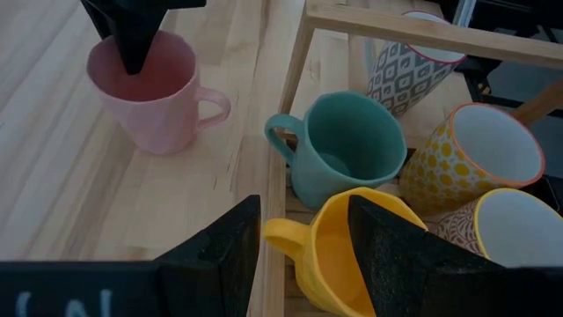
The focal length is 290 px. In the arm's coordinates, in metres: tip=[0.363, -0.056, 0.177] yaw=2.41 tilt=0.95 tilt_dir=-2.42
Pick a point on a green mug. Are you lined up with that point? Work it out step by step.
Green mug: at (348, 157)
Where the gripper would land if it went straight down: (262, 291)
Error right in the image: about 0.086 m
Error up in the image: about 0.132 m
Image right, in the arm's axes = (cos(yaw), sin(yaw)) = (cos(2.41), sin(2.41)) = (-0.744, 0.668)
Image up, in the arm's axes = (-sin(yaw), cos(yaw)) = (-0.668, -0.744)
Move = error right * image right + error up * image up = 0.086 * (-0.744, 0.668) + 0.132 * (-0.668, -0.744) = (-0.152, -0.041) m
Goal = tip + move = (0.363, -0.056) + (-0.152, -0.041) = (0.211, -0.097) m
Length of the move = sqrt((-0.152)^2 + (-0.041)^2) = 0.157 m
Lined up (within 0.02 m)? 0.157 >= 0.02, so no
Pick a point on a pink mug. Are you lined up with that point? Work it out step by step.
Pink mug: at (149, 121)
Where the gripper would land if it went straight down: (262, 291)
Error right in the image: about -0.109 m
Error up in the image: about 0.117 m
Image right, in the arm's axes = (cos(yaw), sin(yaw)) = (cos(2.41), sin(2.41)) = (-0.744, 0.668)
Image up, in the arm's axes = (-sin(yaw), cos(yaw)) = (-0.668, -0.744)
Move = error right * image right + error up * image up = -0.109 * (-0.744, 0.668) + 0.117 * (-0.668, -0.744) = (0.003, -0.160) m
Goal = tip + move = (0.363, -0.056) + (0.003, -0.160) = (0.366, -0.216) m
Length of the move = sqrt(0.003^2 + (-0.160)^2) = 0.160 m
Lined up (within 0.02 m)? 0.160 >= 0.02, so no
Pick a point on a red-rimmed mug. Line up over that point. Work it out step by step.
Red-rimmed mug: at (413, 67)
Where the gripper would land if it went straight down: (262, 291)
Error right in the image: about 0.148 m
Error up in the image: about 0.214 m
Image right, in the arm's axes = (cos(yaw), sin(yaw)) = (cos(2.41), sin(2.41)) = (-0.744, 0.668)
Image up, in the arm's axes = (-sin(yaw), cos(yaw)) = (-0.668, -0.744)
Move = error right * image right + error up * image up = 0.148 * (-0.744, 0.668) + 0.214 * (-0.668, -0.744) = (-0.253, -0.060) m
Goal = tip + move = (0.363, -0.056) + (-0.253, -0.060) = (0.110, -0.116) m
Length of the move = sqrt((-0.253)^2 + (-0.060)^2) = 0.260 m
Already lined up (within 0.02 m)? 0.260 >= 0.02, so no
